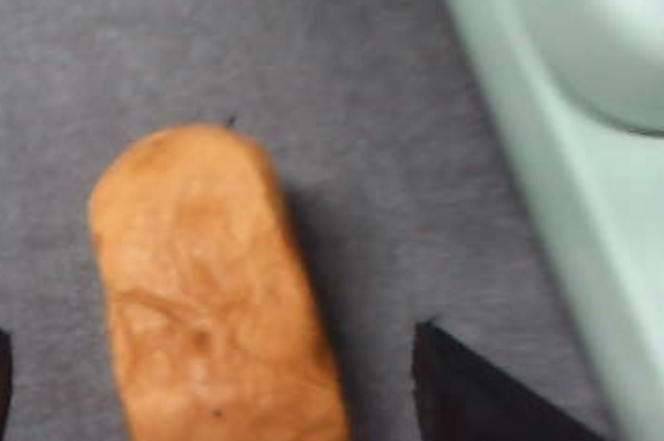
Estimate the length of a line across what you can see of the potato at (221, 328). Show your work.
True span ~ 4.6 cm
Endpoints: (113, 354), (315, 306)
Span in pixels = sqrt((315 - 113)**2 + (354 - 306)**2) = 208 px
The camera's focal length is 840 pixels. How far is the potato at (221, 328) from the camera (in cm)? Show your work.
Distance from the camera = focal length * true span / span in pixels = 840 * 4.6 / 208 = 18.6 cm
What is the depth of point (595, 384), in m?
0.224
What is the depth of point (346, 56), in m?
0.261
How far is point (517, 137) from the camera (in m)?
0.208
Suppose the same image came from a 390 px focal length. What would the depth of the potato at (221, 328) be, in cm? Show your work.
Distance from the camera = focal length * true span / span in pixels = 390 * 4.6 / 208 = 8.6 cm
